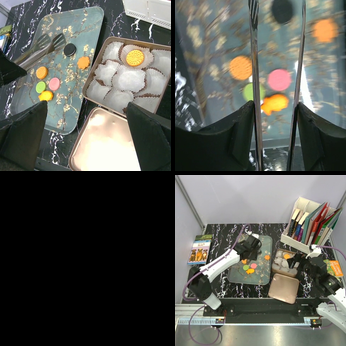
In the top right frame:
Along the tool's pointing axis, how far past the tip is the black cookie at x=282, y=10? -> 7.4 in forward.
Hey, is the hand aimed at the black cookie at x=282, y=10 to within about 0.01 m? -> no
